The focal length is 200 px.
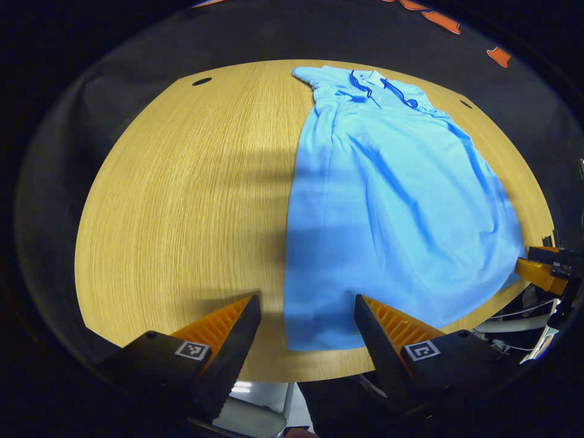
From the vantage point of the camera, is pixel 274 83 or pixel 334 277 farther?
pixel 274 83

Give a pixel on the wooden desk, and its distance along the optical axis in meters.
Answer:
[174, 201], 0.194 meters

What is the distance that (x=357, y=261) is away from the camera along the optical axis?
15.8 centimetres

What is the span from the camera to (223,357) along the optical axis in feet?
0.22

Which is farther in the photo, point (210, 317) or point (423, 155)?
point (423, 155)

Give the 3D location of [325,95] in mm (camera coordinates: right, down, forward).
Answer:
(50, -235, 260)

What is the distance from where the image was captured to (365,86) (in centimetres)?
26.7

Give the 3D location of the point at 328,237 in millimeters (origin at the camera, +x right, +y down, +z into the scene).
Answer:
(32, 19, 169)

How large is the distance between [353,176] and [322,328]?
0.17 m

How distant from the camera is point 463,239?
157 millimetres

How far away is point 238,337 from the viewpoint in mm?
95

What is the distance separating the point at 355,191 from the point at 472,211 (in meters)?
0.17

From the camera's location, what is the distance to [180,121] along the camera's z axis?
268 millimetres

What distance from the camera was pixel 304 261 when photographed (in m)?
0.16

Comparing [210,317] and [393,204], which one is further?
[393,204]

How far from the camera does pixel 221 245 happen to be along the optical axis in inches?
6.80

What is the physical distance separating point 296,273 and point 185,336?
0.351 feet

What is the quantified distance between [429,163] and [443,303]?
7.75 inches
